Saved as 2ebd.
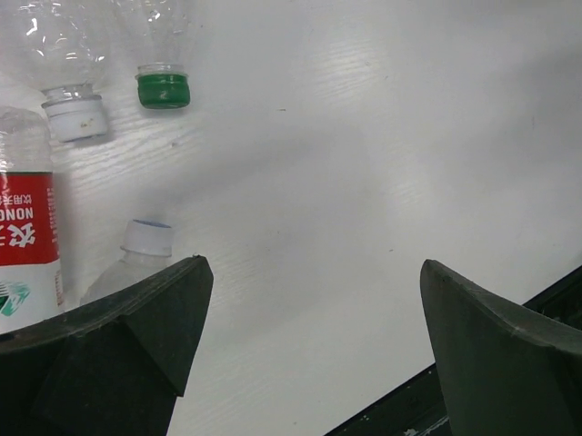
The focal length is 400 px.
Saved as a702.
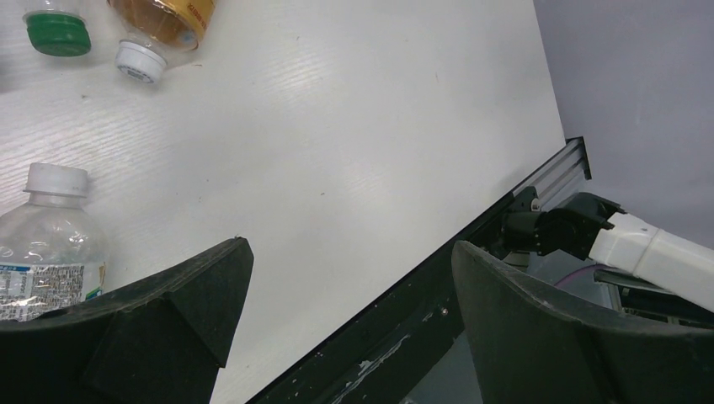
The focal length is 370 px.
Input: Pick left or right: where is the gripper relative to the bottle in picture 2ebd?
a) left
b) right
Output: b
